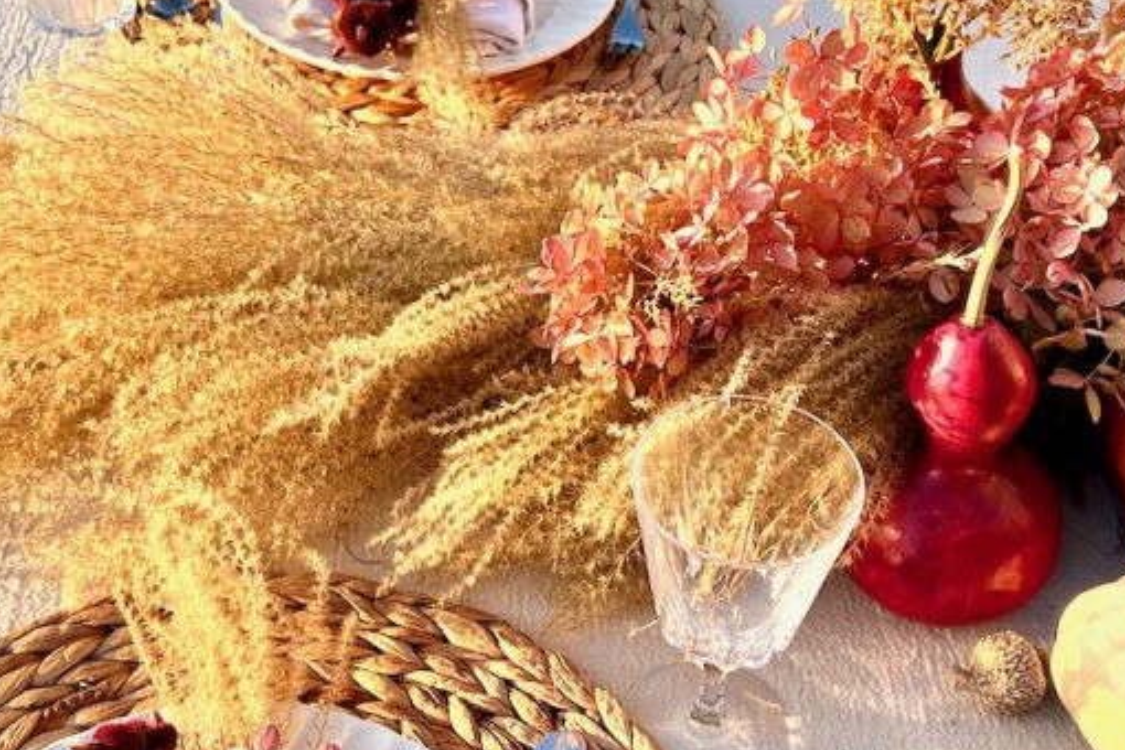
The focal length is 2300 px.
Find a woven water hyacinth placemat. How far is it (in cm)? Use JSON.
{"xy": [563, 76], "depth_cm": 132.0}
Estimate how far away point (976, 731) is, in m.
1.02
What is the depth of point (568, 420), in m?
1.03
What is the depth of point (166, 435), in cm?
102.5
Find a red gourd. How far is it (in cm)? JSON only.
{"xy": [967, 475], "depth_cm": 104.2}
